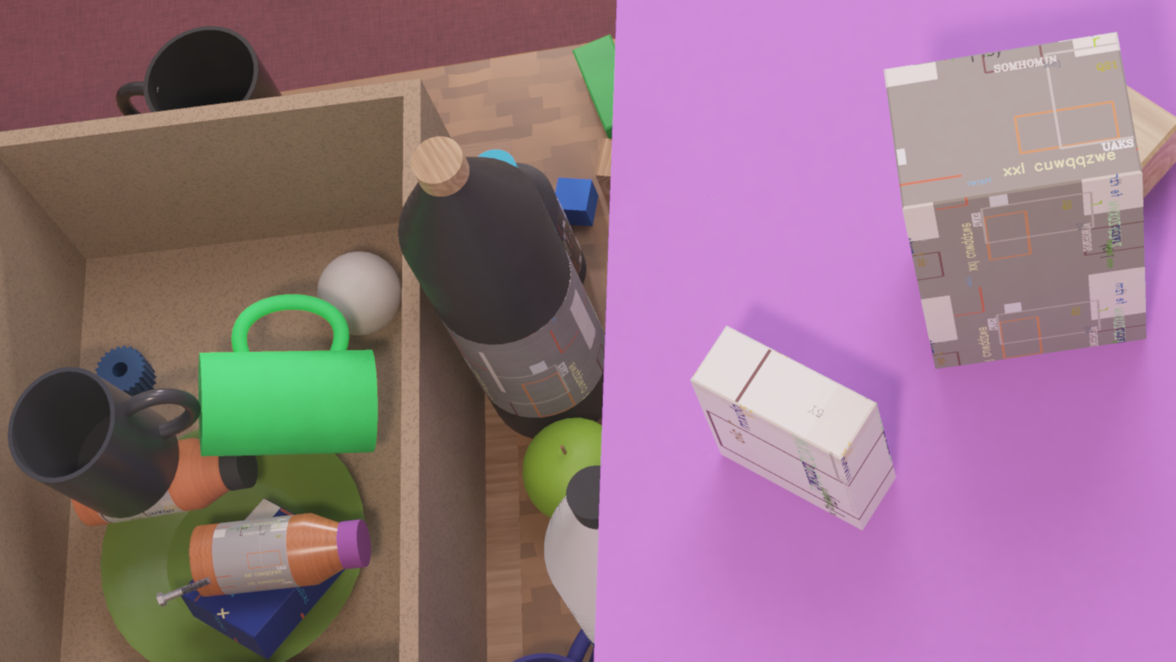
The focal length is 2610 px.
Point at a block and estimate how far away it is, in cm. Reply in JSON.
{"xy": [577, 200], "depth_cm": 177.0}
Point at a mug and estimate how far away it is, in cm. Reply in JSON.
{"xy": [78, 428], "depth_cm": 169.2}
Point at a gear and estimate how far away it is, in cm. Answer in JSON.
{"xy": [127, 370], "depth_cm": 178.2}
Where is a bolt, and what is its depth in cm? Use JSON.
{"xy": [181, 591], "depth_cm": 163.1}
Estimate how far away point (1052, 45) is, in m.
1.001
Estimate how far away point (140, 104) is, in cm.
270.6
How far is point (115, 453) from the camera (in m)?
1.611
